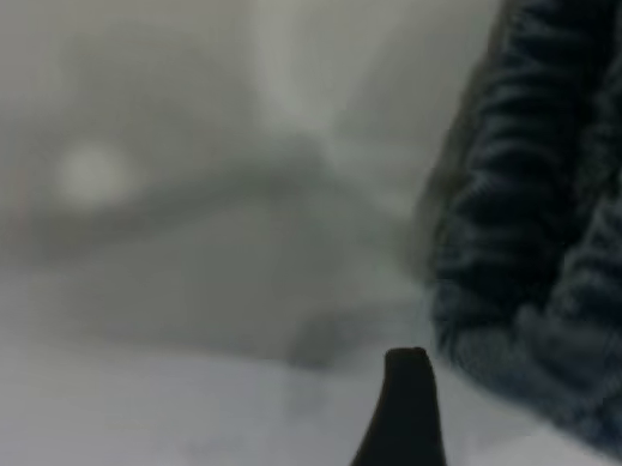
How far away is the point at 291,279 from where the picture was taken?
0.388 ft

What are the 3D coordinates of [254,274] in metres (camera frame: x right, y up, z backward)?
(-0.009, -0.007, -0.116)

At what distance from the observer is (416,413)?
4.00 inches

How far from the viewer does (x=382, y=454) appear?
9.2cm

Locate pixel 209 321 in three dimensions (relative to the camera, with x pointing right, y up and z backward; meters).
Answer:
(-0.016, -0.014, -0.115)

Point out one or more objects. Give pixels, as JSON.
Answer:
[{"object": "puckered denim", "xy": [575, 201]}]

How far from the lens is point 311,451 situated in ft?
0.411

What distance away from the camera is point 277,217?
4.56 inches

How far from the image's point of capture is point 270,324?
118 mm

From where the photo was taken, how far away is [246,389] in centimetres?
11.9

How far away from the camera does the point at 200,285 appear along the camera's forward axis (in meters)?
0.113
